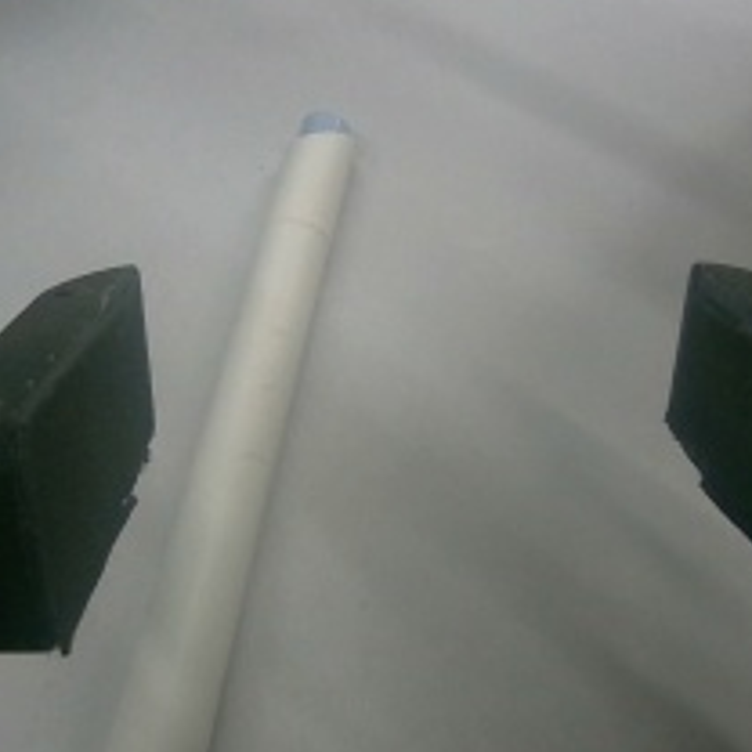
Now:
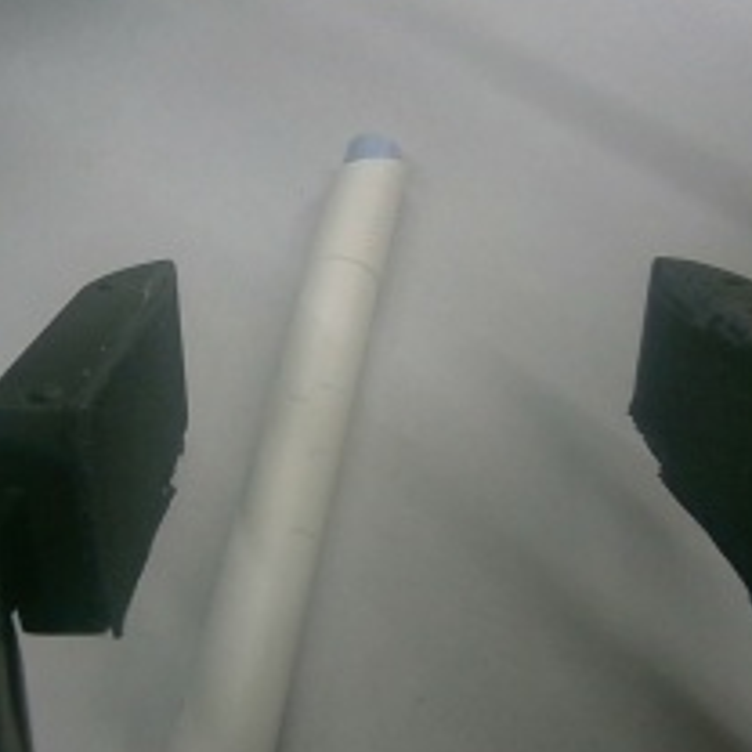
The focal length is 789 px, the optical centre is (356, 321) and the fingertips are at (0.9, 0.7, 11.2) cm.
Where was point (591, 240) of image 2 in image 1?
[530, 205]
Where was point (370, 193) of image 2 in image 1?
[320, 163]
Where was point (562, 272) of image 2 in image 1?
[503, 235]
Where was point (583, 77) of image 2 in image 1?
[524, 59]
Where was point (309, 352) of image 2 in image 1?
[261, 307]
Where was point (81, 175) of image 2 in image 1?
[60, 160]
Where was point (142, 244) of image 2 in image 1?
[115, 220]
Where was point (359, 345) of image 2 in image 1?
[308, 305]
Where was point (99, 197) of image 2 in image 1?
[76, 179]
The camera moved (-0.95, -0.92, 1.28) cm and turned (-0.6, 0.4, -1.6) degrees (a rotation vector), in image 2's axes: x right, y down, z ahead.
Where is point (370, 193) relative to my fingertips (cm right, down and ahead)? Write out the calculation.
Match in image 1: (320, 163)
Lens distortion: small
Without the rotation = (320, 163) rotated by (0.6, -0.4, 1.6) degrees = (319, 153)
Shift in x = 319 − 370 = -51 px
Pixels from centre = 319 − 356 = -37 px
Depth = (focal length × move right − pixels from centre × move ahead) / shift = (789 × (-0.95) − (-37) × 1.28) / (-51) = (-749.55 − (-47.36)) / (-51) = -702.19 / (-51) = 13.8 cm
Right of the camera = (x − centre x) × depth / focal length = (370 − 356) × 13.8 / 789 = 0.2 cm
Down from the camera = (y − centre y) × depth / focal length = (193 − 321) × 13.8 / 789 = -2.2 cm
From the fingertips = (right, down, depth) − fingertips = (0.2, -2.2, 13.8) − (0.9, 0.7, 11.2) = (-0.7, -2.9, 2.6) cm
Between the fingers? no
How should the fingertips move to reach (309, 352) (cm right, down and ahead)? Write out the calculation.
Match in image 1: (261, 307)
Lens distortion: small
Without the rotation = (261, 307) rotated by (0.6, -0.4, 1.6) degrees = (256, 296)
Shift in y = 296 − 352 = -56 px
Pixels from centre = 296 − 321 = -25 px
Depth = (focal length × move down − pixels from centre × move ahead) / shift = (789 × (-0.92) − (-25) × 1.28) / (-56) = (-725.88 − (-32)) / (-56) = -693.88 / (-56) = 12.4 cm
Right of the camera = (x − centre x) × depth / focal length = (309 − 356) × 12.4 / 789 = -0.7 cm
Down from the camera = (y − centre y) × depth / focal length = (352 − 321) × 12.4 / 789 = 0.5 cm
From the fingertips = (right, down, depth) − fingertips = (-0.7, 0.5, 12.4) − (0.9, 0.7, 11.2) = (-1.6, -0.2, 1.2) cm
Between the fingers? maybe
